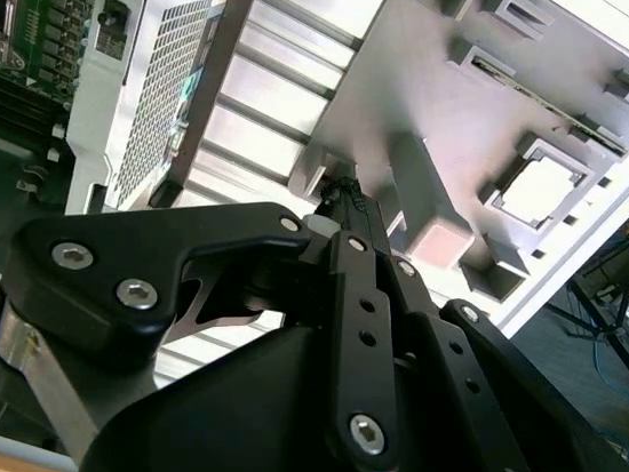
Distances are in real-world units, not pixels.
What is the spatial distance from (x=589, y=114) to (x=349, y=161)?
7.11 inches

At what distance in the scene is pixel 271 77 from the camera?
1.098ft

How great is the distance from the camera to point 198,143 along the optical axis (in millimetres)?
343

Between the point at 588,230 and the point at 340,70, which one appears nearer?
the point at 340,70

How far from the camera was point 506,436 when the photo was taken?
0.253 ft

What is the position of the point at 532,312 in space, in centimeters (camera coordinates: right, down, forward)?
(21.3, 7.5, 43.9)

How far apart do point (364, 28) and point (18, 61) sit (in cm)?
24.2

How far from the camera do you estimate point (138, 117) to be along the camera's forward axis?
0.705 ft

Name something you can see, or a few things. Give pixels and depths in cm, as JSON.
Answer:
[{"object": "cpu", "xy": [540, 188], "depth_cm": 34.8}]

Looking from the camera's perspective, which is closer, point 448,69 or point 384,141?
point 448,69

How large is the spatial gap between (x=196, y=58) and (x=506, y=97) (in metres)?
0.219

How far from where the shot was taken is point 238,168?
37.3 centimetres

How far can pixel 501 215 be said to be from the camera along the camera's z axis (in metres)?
0.378

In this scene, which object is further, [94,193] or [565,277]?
[565,277]

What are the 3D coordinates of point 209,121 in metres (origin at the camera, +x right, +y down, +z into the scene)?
(-0.081, -0.089, 0.353)

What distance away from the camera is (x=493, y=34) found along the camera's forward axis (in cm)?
30.8

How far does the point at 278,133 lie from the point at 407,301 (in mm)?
266

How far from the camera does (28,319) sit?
7.6 cm
